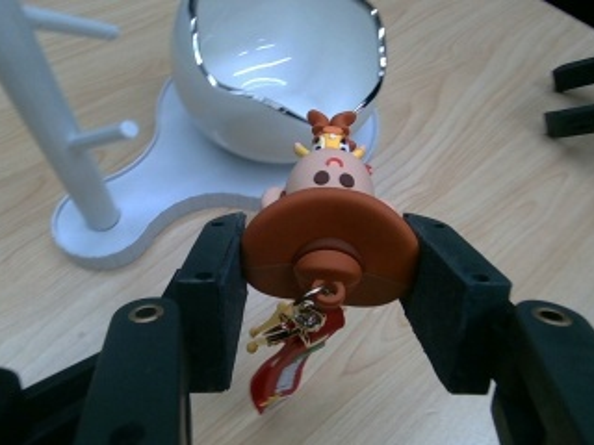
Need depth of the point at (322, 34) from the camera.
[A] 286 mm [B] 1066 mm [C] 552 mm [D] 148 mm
[A] 286 mm
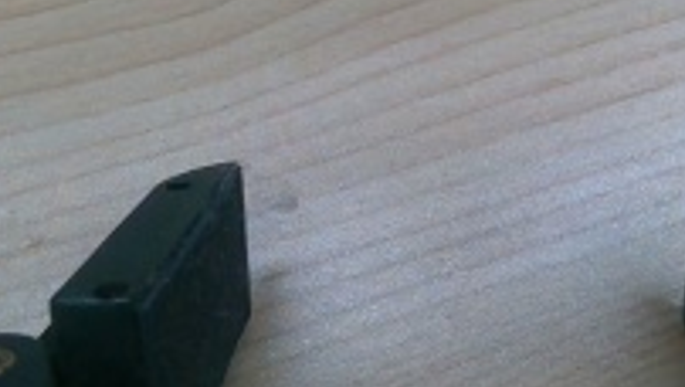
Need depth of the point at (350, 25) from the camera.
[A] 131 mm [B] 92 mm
[A] 131 mm
